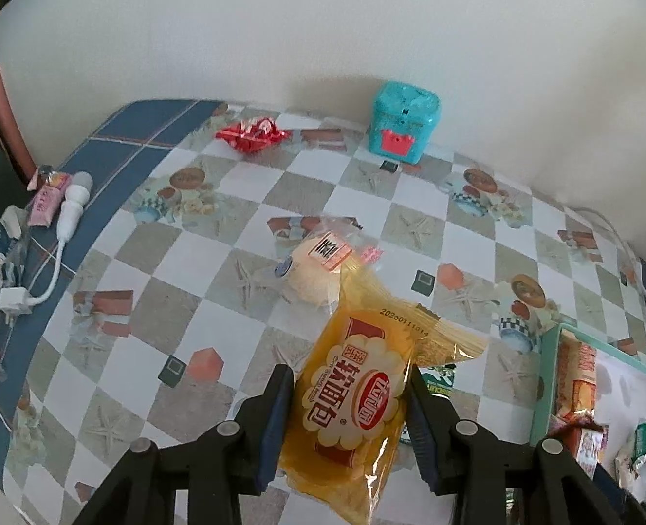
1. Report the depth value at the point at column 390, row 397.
From where the picture was taken, the point at column 390, row 397 is about 8.8 centimeters away.
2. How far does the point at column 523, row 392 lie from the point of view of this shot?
In this image, the depth of the point at column 523, row 392 is roughly 21.7 centimeters.
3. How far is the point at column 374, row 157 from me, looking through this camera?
The camera sees the point at column 374, row 157 at a depth of 38.0 centimeters.
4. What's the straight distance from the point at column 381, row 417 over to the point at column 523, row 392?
The point at column 523, row 392 lies at a distance from the point at column 381, row 417 of about 22.7 centimeters.
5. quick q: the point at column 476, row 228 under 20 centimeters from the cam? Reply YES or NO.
NO
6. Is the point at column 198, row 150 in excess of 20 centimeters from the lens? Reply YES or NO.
YES
